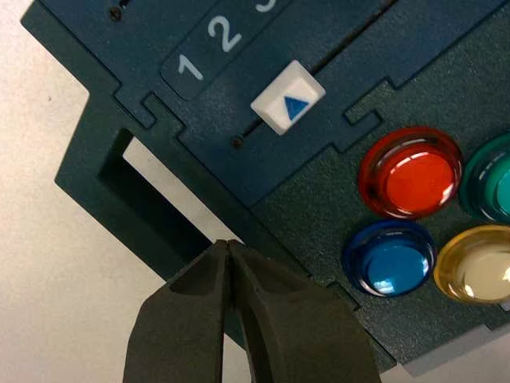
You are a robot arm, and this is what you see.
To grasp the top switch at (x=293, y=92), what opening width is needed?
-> 1.8 cm
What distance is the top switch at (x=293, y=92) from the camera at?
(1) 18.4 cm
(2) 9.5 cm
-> 2
